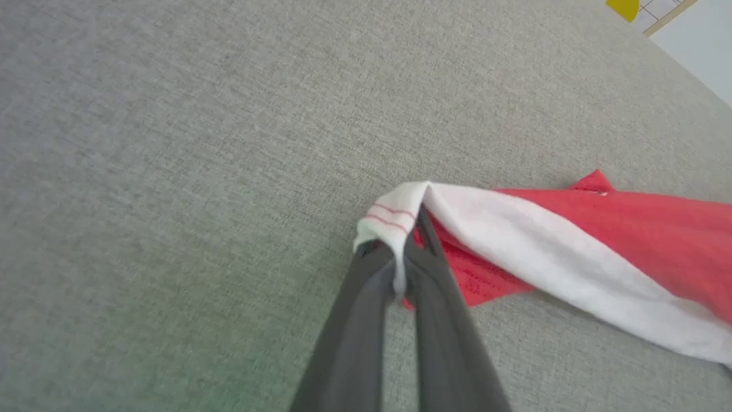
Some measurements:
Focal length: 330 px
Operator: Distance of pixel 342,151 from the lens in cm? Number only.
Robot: 13.0
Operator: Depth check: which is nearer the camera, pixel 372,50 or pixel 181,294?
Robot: pixel 181,294
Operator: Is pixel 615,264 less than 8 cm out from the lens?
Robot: no
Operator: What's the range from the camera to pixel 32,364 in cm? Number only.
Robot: 8.6
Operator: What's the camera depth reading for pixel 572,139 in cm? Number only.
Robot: 17.8
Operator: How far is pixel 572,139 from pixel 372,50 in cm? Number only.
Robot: 12.0
